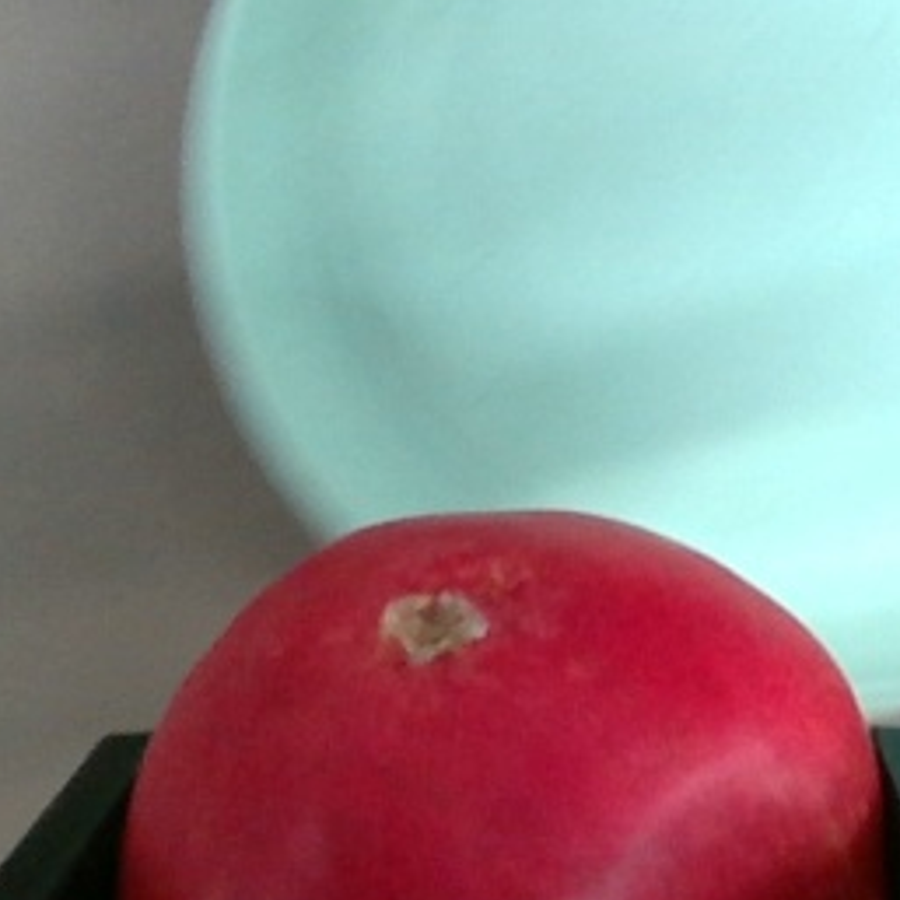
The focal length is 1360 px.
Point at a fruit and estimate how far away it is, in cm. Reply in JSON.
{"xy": [506, 817], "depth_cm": 10.3}
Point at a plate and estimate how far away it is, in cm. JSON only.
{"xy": [800, 89], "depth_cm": 26.6}
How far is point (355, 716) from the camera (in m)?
0.108
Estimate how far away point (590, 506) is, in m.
0.298
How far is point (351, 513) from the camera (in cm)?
28.4
